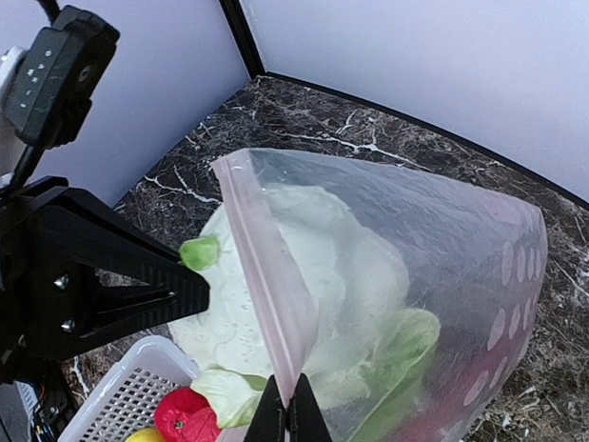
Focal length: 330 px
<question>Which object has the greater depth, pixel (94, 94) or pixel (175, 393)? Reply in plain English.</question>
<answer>Pixel (94, 94) is further.</answer>
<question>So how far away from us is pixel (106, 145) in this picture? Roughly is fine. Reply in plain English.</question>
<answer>That's 56 cm.</answer>
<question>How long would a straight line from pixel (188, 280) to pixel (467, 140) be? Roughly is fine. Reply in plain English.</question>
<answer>Close to 49 cm.</answer>
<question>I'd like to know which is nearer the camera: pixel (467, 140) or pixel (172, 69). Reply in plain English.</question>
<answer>Pixel (467, 140) is nearer the lens.</answer>
